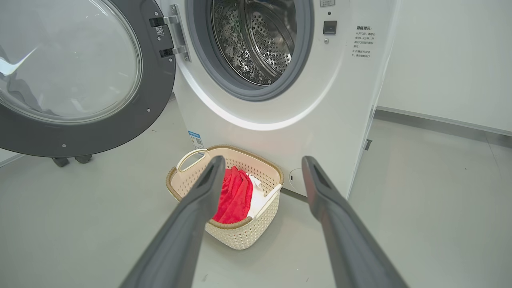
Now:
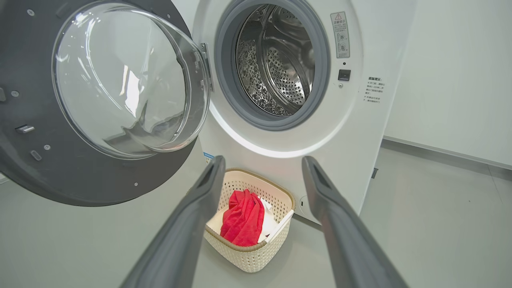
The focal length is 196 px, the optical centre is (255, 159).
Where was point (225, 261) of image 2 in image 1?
[214, 239]
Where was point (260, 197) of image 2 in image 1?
[248, 173]
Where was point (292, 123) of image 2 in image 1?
[276, 91]
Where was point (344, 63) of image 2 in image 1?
[329, 13]
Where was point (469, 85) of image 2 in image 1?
[468, 45]
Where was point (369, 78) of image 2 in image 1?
[358, 28]
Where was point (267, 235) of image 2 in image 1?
[256, 211]
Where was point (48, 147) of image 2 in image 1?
out of view
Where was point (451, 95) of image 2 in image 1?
[449, 57]
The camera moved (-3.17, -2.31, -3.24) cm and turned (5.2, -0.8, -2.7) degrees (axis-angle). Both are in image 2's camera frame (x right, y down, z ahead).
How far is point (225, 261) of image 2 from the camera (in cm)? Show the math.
Match in image 1: (214, 239)
Lens distortion: small
With the camera's turn undone = (214, 239) rotated by (-5.2, 0.8, 2.7) degrees = (211, 258)
Shift in x = 211 - 225 = -14 px
Pixels from centre = 211 - 255 = -44 px
Depth = (focal length × move right - pixels from centre × move ahead) / shift = (196 × (-3.17) - (-44) × (-3.24)) / (-14) = (-621.32 - 142.56) / (-14) = -763.88 / (-14) = 54.6 cm
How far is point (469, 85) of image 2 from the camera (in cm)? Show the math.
Match in image 1: (468, 45)
Lens distortion: too large to triangulate
Depth ≈ 63.9 cm
